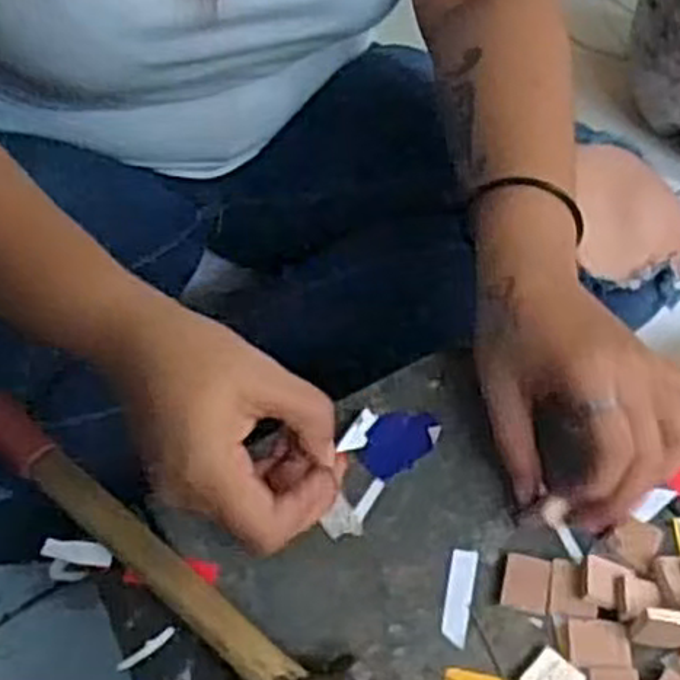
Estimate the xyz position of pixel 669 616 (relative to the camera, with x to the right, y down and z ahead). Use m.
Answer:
(0.132, 0.111, 0.406)

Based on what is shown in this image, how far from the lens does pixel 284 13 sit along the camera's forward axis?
576 mm

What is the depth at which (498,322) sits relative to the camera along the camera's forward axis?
45.5cm

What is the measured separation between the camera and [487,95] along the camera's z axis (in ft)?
1.75

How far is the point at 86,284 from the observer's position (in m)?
0.43

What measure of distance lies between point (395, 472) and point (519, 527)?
0.204 ft

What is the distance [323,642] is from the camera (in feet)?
1.38

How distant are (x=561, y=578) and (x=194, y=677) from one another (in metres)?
0.16

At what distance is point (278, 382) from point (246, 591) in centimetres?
9.8

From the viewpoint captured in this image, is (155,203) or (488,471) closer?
(488,471)

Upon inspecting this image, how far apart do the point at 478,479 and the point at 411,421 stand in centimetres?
4.3

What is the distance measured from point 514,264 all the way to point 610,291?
15.3 centimetres

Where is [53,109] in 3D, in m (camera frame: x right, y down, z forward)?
(-0.190, -0.152, 0.651)

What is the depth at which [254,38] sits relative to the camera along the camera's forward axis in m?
0.58

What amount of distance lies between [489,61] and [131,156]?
269mm

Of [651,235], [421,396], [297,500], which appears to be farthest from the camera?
[651,235]

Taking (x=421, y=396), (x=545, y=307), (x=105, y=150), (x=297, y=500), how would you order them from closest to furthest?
1. (x=297, y=500)
2. (x=545, y=307)
3. (x=421, y=396)
4. (x=105, y=150)

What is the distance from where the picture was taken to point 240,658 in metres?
0.40

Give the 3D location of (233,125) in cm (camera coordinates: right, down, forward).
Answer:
(-7.3, -14.7, 67.7)

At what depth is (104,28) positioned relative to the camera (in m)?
0.55

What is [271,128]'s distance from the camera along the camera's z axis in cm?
70.2

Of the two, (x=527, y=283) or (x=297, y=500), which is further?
(x=527, y=283)
